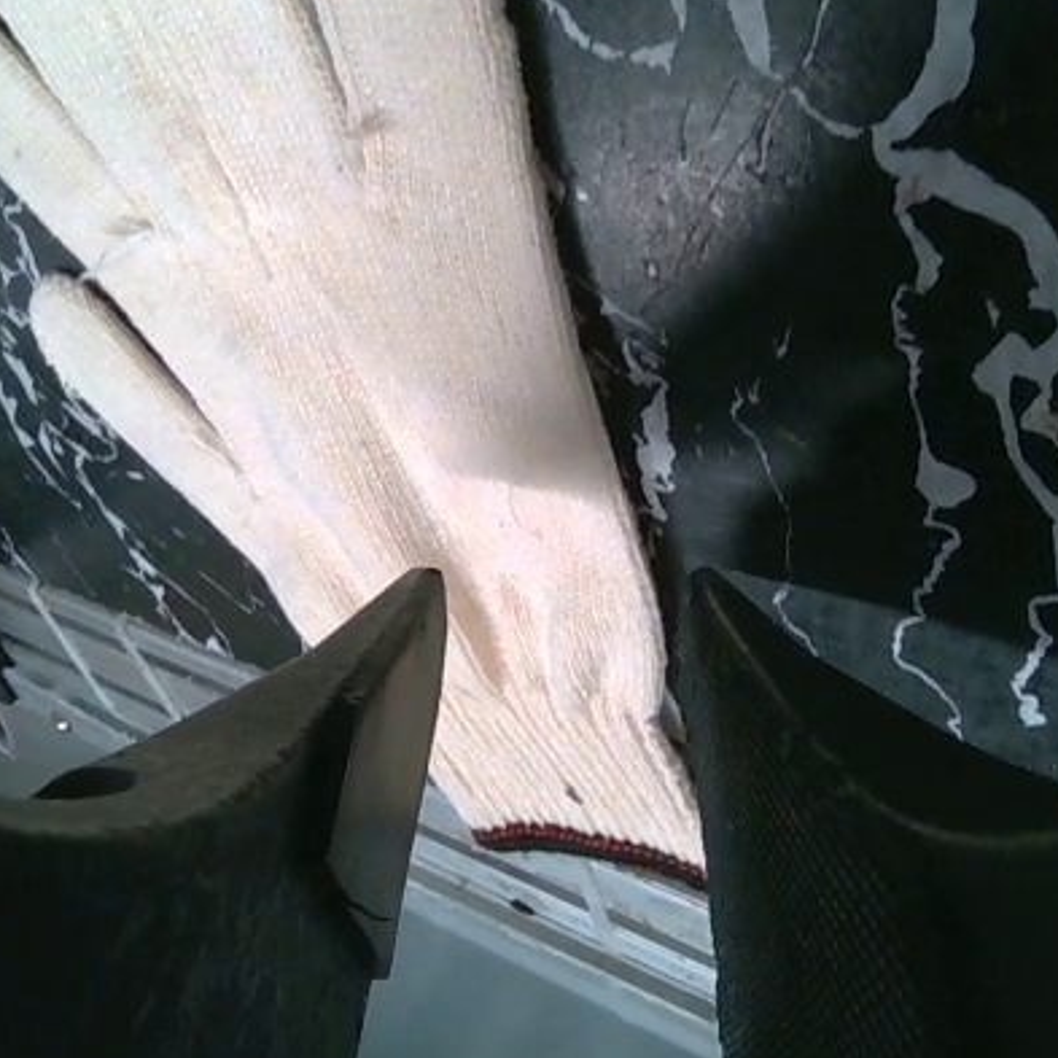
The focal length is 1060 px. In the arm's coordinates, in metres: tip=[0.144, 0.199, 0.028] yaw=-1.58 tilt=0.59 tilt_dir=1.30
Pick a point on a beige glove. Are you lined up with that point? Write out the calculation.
Beige glove: pixel (289, 173)
Where the gripper would land: (611, 536)
Gap right in the image ≈ -0.052 m
Gap up in the image ≈ 0.046 m
Image right, in the arm's axes = (cos(yaw), sin(yaw)) = (cos(-1.58), sin(-1.58)) = (-0.009, -1.000)
Image up, in the arm's axes = (-sin(yaw), cos(yaw)) = (1.000, -0.009)
Move = gap right · image right + gap up · image up = -0.052 · (-0.009, -1.000) + 0.046 · (1.000, -0.009) = (0.046, 0.052) m
Goal = tip + move = (0.144, 0.199) + (0.046, 0.052) = (0.190, 0.251) m
Length of the move = √(0.046² + 0.052²) = 0.069 m
Lined up (within 0.02 m)? 0.069 ≥ 0.02, so no
